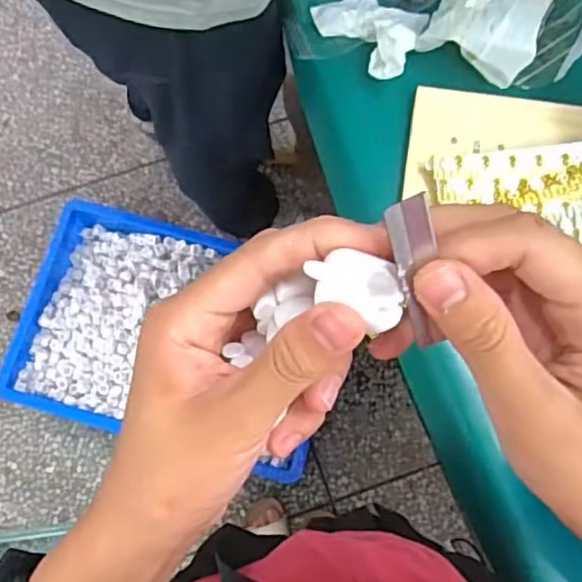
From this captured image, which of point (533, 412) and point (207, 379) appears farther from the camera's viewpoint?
point (207, 379)

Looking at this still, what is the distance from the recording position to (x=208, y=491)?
0.682 ft

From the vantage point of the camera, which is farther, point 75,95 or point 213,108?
point 75,95

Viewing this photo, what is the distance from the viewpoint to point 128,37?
62.6cm

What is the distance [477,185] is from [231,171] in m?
0.433

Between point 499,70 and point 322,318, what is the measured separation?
50.3cm

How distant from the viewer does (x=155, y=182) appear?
1.426 meters

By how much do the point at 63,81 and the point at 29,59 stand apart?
4.12 inches

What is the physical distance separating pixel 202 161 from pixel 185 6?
349mm

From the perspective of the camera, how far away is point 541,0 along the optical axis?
0.594 m

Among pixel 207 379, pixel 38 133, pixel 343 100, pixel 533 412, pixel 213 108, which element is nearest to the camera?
pixel 533 412

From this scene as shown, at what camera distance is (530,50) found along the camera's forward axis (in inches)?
23.53

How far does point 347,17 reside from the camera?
64.1cm

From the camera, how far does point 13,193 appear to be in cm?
140.6

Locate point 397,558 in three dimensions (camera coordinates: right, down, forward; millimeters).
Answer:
(69, 173, 409)

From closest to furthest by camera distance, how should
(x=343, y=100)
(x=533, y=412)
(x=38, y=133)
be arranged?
(x=533, y=412) → (x=343, y=100) → (x=38, y=133)

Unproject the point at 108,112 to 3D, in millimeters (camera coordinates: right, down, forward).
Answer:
(-416, -405, 1467)

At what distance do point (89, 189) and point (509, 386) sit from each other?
4.427 feet

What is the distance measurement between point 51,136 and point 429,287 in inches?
56.17

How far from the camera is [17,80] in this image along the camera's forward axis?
1.485 m

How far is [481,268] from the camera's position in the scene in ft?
0.641

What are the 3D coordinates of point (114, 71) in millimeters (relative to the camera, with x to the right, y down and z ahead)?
(-192, -238, 705)

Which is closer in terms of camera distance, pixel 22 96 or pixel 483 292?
pixel 483 292
